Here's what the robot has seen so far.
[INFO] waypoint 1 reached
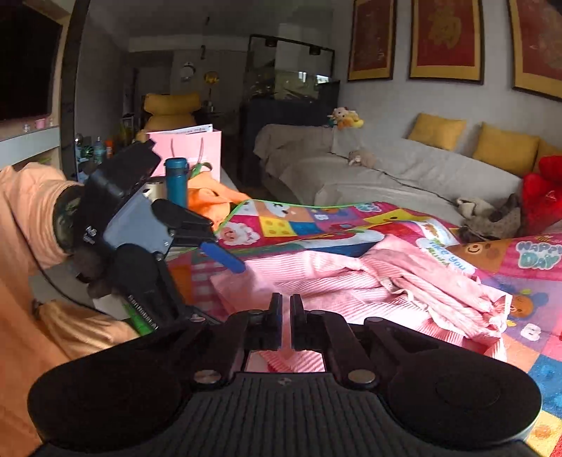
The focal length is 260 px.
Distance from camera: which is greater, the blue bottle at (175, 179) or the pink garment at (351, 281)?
The blue bottle
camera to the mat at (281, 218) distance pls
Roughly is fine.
~84 cm
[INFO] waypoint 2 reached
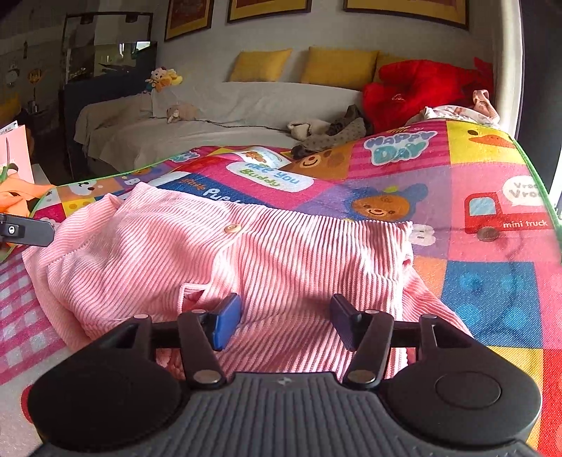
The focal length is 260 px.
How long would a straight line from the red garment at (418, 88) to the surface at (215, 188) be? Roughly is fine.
~84 cm
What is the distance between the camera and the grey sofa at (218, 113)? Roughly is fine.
~148 cm
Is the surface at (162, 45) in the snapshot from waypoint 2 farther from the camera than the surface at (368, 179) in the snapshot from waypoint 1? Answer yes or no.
Yes
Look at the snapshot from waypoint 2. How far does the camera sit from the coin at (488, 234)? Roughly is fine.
~23 cm
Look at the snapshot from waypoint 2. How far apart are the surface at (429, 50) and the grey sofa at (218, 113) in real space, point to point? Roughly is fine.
~128 cm
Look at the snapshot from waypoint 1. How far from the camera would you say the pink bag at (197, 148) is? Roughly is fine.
~104 cm
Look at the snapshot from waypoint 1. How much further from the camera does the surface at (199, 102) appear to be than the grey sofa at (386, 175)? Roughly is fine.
~82 cm
